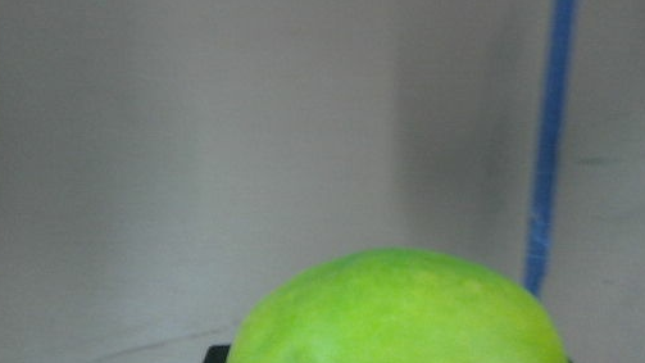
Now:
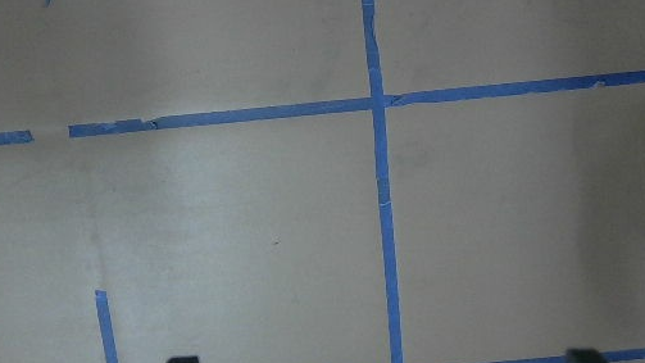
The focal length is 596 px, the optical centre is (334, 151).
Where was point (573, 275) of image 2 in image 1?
out of view
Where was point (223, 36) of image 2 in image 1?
[270, 277]
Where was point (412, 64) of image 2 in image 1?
out of view
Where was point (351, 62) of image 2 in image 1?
hidden
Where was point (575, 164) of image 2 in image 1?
out of view
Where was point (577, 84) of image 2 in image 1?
out of view
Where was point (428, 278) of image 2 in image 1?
out of view
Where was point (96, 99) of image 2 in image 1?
[22, 354]
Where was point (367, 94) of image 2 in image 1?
out of view
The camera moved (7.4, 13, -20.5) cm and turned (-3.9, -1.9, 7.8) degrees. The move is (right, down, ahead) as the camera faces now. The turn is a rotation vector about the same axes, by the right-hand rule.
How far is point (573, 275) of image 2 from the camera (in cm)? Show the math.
Match in image 1: out of view, so can't triangulate
Depth by eye ≈ 50.3 cm
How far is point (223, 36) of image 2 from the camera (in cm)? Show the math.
Match in image 1: (270, 277)
Lens distortion: small
With the camera's turn undone = (270, 277) rotated by (3.9, 1.9, -7.8) degrees = (305, 241)
Disparity in y = 241 - 36 = 205 px
Pixels from centre = 241 - 151 = 90 px
Depth = (focal length × move down - pixels from centre × move ahead) / disparity = (596 × 13 - 90 × (-20.5)) / 205 = (7748 - (-1845)) / 205 = 9593 / 205 = 46.8 cm
